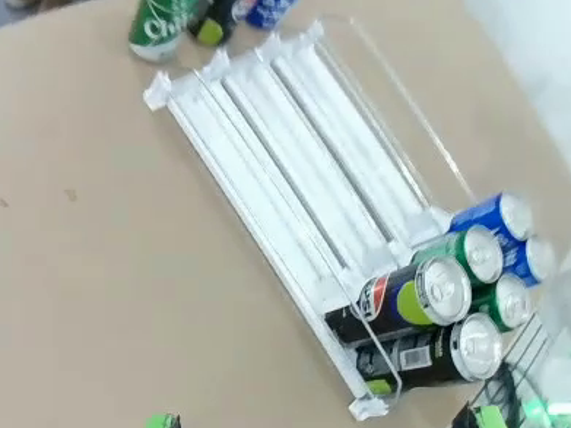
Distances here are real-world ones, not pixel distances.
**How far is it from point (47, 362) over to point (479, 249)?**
About 37.2 centimetres.

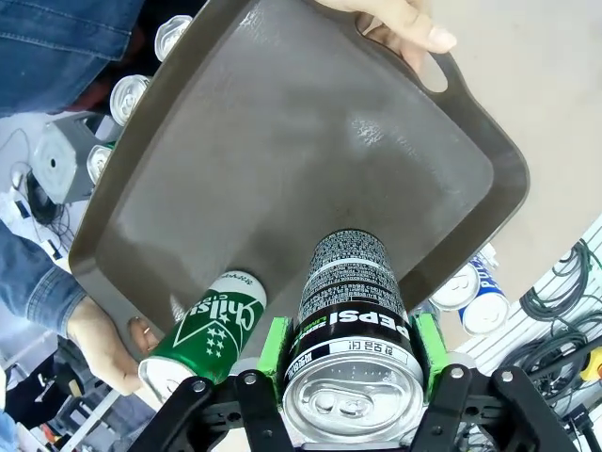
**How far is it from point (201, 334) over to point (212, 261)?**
About 11.5 centimetres.

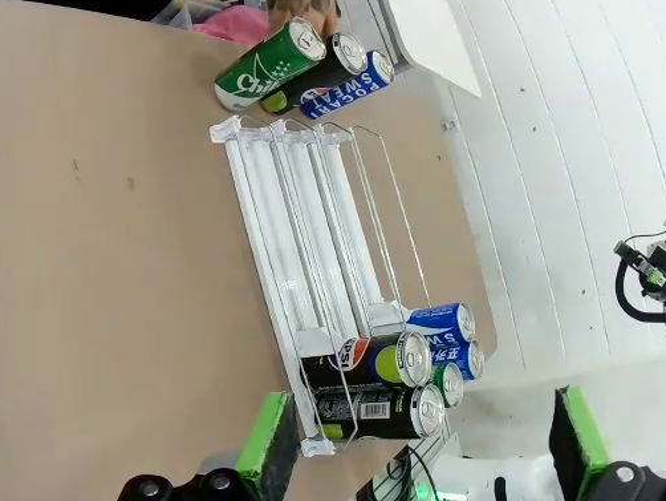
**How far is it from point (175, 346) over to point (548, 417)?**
About 192.8 centimetres.

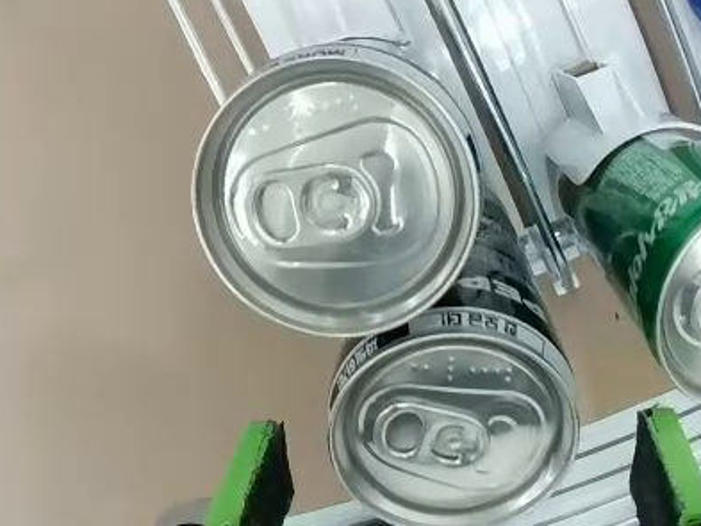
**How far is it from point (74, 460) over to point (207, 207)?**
About 29.1 centimetres.

